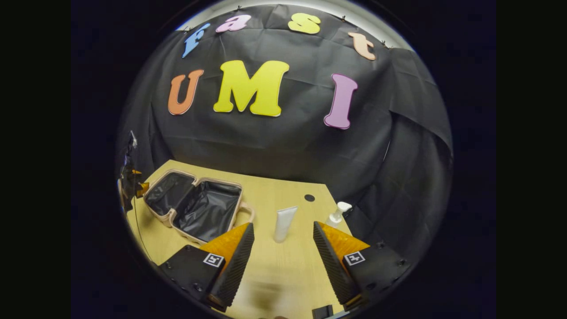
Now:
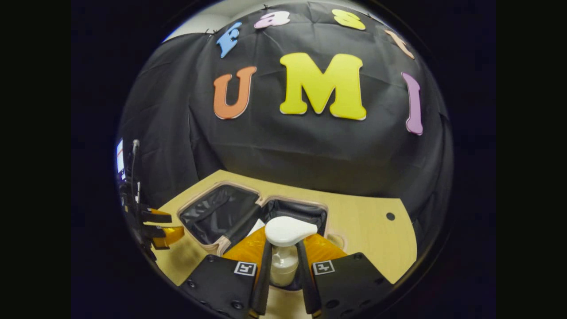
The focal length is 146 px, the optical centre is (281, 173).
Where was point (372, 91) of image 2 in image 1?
[293, 92]
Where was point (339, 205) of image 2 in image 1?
[258, 186]
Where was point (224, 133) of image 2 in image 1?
[173, 127]
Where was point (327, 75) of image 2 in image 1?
[253, 79]
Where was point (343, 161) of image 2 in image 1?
[263, 150]
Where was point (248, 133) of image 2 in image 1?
[188, 127]
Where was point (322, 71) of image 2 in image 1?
[250, 77]
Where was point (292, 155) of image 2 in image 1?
[221, 145]
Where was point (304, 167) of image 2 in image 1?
[231, 155]
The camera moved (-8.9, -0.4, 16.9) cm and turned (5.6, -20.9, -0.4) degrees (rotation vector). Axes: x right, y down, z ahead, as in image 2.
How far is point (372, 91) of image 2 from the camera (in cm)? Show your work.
Match in image 1: (293, 92)
Lens distortion: too large to triangulate
Estimated depth ≈ 40.8 cm
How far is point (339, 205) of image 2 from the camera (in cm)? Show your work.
Match in image 1: (258, 186)
Lens distortion: too large to triangulate
Estimated depth ≈ 53.8 cm
